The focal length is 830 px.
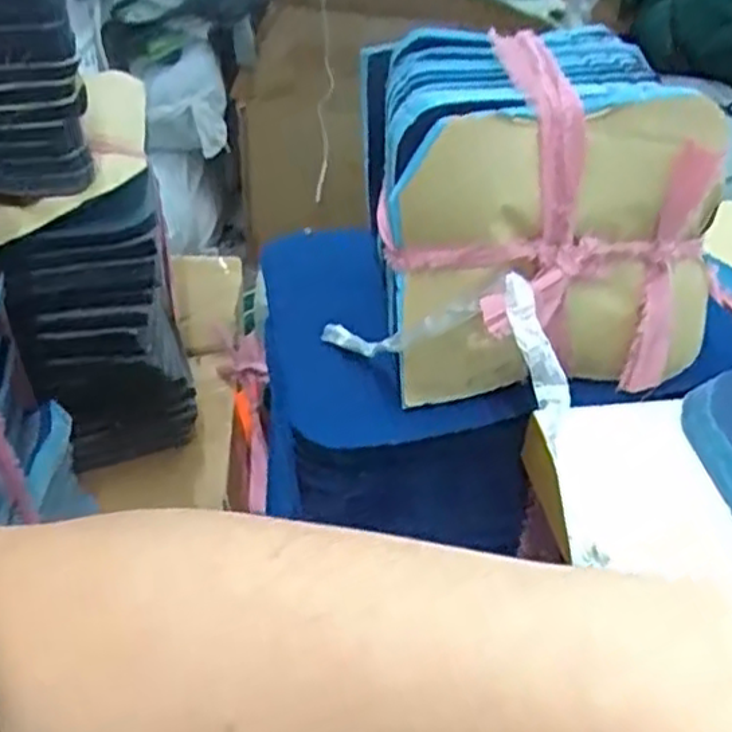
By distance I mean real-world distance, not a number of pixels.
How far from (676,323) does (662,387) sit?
3.9 centimetres

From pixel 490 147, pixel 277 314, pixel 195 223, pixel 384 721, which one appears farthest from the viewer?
pixel 195 223

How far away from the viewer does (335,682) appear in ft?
0.608

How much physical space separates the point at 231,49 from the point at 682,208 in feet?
3.718

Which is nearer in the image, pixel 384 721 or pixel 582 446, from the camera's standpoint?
pixel 384 721

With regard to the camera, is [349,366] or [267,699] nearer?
[267,699]

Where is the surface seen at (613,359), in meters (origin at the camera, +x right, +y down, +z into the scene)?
(0.149, -0.004, 0.502)

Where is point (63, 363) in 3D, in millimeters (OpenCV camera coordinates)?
(-236, -2, 643)

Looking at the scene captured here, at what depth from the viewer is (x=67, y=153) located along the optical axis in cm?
60.6

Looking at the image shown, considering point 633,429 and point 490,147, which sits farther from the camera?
point 633,429

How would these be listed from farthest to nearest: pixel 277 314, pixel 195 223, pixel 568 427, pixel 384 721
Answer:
1. pixel 195 223
2. pixel 277 314
3. pixel 568 427
4. pixel 384 721

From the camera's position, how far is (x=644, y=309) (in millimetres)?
451

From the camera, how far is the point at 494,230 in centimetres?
42.0

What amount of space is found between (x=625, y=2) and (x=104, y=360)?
164.2 centimetres

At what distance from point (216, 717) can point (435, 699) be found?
0.054 m

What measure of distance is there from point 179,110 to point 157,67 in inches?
6.74

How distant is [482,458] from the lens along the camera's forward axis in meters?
0.483

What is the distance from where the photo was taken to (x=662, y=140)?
40.5cm

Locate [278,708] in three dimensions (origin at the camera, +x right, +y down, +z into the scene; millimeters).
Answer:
(-20, 78, 189)

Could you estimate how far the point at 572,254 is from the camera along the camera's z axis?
42.2 centimetres

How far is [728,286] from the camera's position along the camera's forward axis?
0.578 m

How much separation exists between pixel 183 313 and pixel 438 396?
54.9cm

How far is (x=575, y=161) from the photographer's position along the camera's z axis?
0.413 m
